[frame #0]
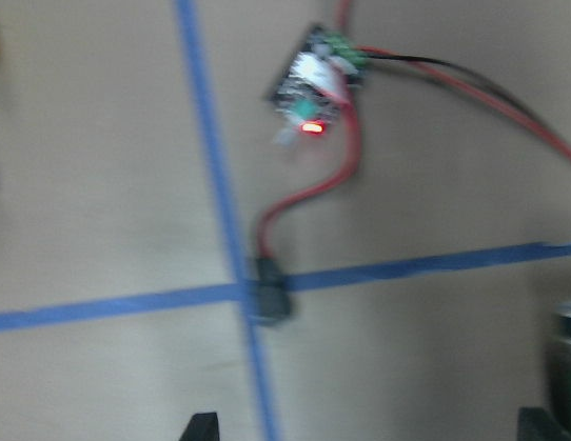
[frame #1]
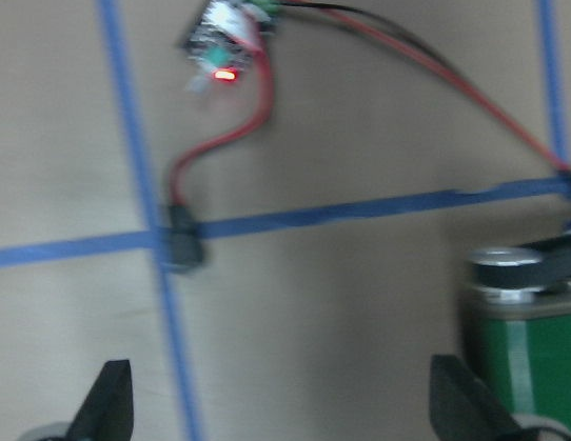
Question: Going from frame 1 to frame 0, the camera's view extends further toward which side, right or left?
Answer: left

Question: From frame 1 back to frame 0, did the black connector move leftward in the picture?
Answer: no

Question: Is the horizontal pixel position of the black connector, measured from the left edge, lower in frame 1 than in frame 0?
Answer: yes

